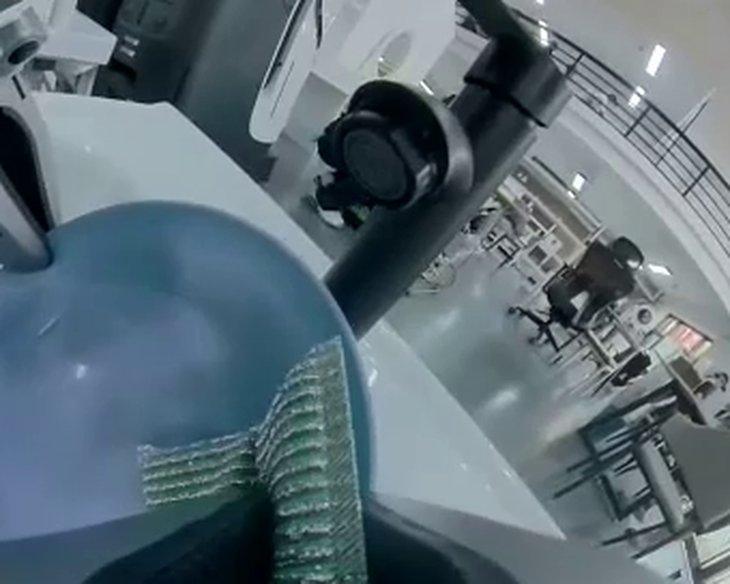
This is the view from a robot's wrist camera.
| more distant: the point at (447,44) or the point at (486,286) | the point at (447,44) |
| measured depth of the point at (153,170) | 23.3 centimeters |
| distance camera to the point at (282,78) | 109.4 centimeters |
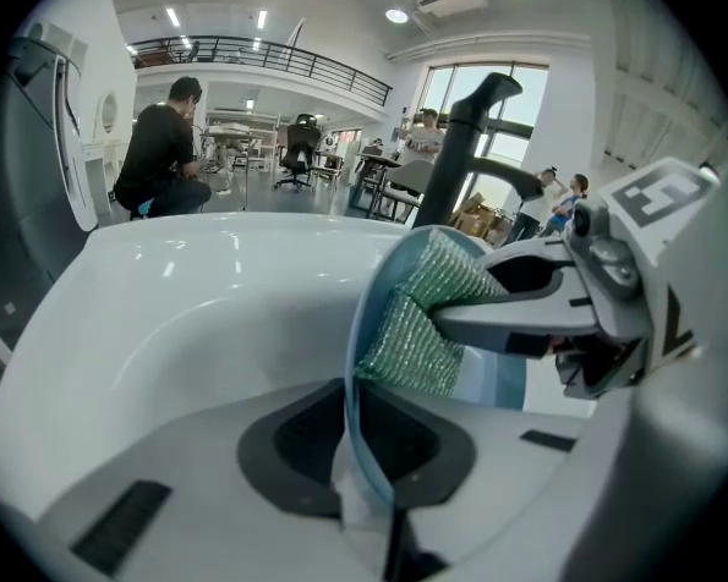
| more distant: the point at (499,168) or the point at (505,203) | the point at (505,203) |
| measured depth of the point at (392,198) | 162.8 centimeters |
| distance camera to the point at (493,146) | 287.5 centimeters |
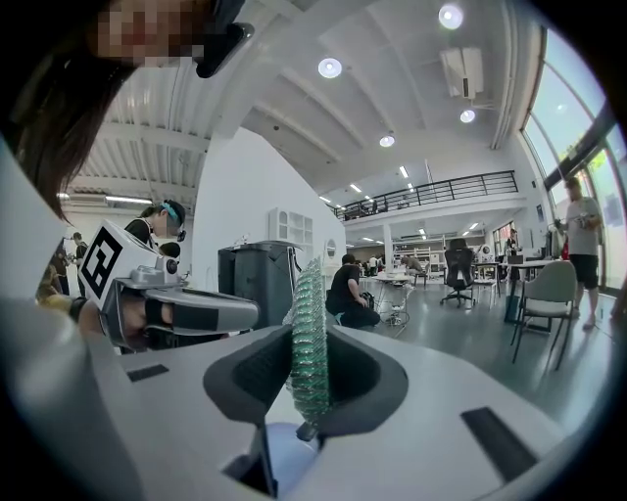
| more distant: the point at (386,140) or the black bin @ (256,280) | the point at (386,140) |
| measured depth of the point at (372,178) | 620.9 centimeters |
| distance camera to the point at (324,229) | 383.7 centimeters |
